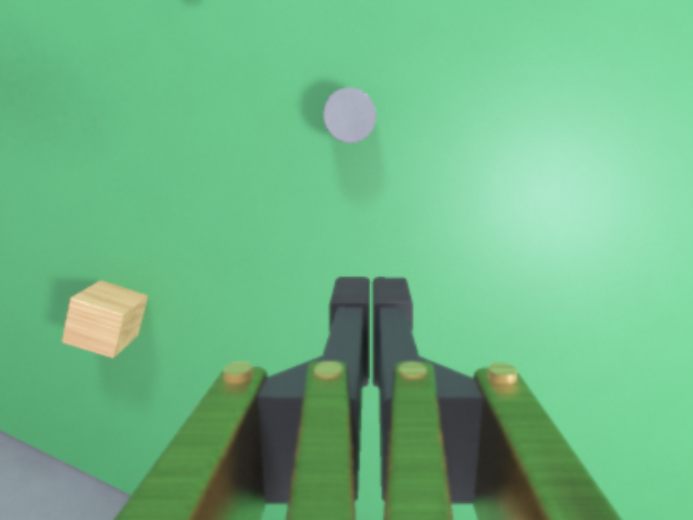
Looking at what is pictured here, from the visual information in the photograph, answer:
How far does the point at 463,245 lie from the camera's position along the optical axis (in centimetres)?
41.1

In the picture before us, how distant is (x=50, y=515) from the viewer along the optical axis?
0.464 meters

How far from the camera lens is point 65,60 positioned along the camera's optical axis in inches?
14.89

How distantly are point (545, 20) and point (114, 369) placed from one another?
529mm

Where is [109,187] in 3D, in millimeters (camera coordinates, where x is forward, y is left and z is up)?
(409, 216, 67)

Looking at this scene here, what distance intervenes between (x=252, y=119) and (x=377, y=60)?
12.1cm

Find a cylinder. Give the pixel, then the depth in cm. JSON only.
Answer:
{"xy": [348, 115], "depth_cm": 34.7}

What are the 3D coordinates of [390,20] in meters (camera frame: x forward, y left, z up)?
(0.356, -0.038, 0.201)

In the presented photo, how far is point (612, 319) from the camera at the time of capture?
42.7cm

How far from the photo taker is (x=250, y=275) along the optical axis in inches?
16.90

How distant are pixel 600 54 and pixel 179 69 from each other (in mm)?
363

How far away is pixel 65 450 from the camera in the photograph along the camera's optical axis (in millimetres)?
500

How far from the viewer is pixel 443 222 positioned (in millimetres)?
405

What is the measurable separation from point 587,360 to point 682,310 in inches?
4.24

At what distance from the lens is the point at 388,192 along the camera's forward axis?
0.399m

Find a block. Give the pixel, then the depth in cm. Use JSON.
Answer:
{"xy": [104, 319], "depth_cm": 39.8}
